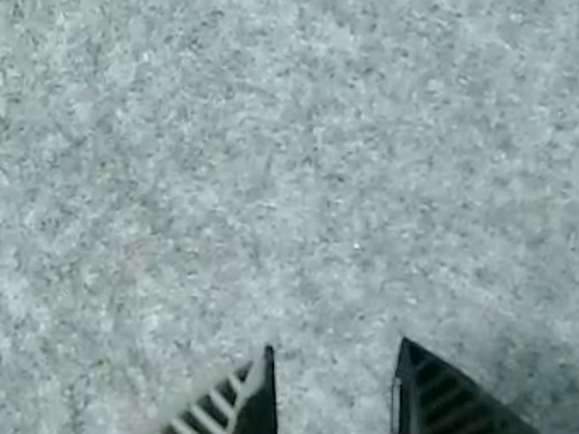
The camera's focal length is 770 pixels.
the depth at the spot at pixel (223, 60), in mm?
Estimated at 176 millimeters.
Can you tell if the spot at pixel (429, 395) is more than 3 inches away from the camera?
Yes
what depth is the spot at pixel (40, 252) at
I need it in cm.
18.0 centimeters from the camera.
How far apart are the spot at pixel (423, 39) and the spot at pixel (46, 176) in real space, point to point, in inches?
Around 3.6 inches.
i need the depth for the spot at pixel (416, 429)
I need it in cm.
It's roughly 10.4 centimeters from the lens.
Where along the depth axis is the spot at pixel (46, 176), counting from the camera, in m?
It's 0.184 meters away.
